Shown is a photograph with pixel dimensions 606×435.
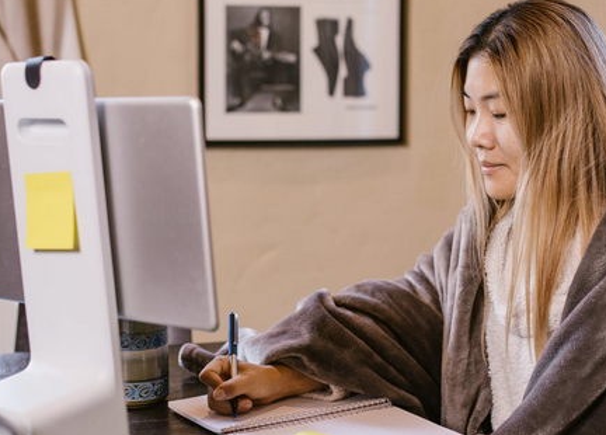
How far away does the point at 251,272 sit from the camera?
110 inches

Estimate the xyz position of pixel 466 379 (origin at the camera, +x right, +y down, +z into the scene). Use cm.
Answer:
(29, 29, 157)

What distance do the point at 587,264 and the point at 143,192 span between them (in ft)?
2.20

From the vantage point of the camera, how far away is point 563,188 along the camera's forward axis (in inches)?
57.0

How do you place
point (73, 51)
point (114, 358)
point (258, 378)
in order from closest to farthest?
point (114, 358)
point (258, 378)
point (73, 51)

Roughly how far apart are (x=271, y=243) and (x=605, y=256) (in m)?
1.61

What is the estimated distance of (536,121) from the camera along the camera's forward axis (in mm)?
1469

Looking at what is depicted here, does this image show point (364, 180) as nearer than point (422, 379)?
No

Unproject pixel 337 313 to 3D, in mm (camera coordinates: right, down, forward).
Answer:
(59, 163, 1499)

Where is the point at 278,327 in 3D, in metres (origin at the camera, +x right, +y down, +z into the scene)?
(-0.04, 0.19, 1.51)

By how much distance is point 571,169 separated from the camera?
144 cm

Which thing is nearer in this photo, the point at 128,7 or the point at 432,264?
the point at 432,264

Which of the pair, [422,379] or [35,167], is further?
[422,379]

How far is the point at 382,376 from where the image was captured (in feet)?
4.91

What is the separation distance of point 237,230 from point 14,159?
5.41 ft

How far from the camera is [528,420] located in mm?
1277

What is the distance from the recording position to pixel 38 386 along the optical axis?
107 centimetres

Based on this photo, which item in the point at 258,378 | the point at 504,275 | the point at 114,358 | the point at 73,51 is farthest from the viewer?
the point at 73,51

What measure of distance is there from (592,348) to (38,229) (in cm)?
78

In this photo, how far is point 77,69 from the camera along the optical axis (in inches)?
41.0

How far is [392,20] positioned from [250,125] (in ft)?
1.82

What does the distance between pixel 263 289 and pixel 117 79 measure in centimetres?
79

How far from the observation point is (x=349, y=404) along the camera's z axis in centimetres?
141
